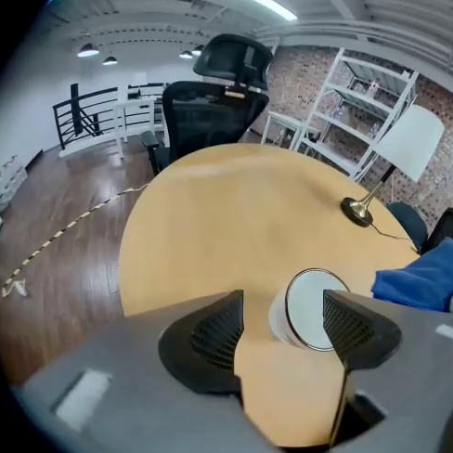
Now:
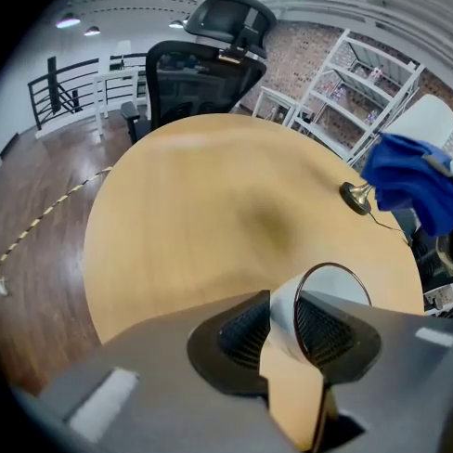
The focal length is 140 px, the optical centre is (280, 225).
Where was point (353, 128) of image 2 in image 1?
[358, 143]
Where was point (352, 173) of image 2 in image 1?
[355, 187]
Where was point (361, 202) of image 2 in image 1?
[362, 215]
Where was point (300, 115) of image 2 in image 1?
[306, 136]
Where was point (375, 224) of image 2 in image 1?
[378, 234]
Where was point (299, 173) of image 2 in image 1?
[302, 193]
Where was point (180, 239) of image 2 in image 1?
[201, 251]
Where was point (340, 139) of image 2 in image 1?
[346, 155]
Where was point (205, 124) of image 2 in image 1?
[219, 155]
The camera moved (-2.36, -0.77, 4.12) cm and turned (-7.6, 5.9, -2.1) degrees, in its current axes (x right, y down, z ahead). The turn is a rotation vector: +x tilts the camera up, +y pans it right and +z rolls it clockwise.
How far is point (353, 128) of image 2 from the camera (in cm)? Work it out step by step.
Match in image 1: (358, 143)
Lens distortion: too large to triangulate
Depth ~ 171.6 cm
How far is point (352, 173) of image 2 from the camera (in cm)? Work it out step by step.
Match in image 1: (355, 187)
Lens distortion: too large to triangulate
Depth ~ 63.7 cm
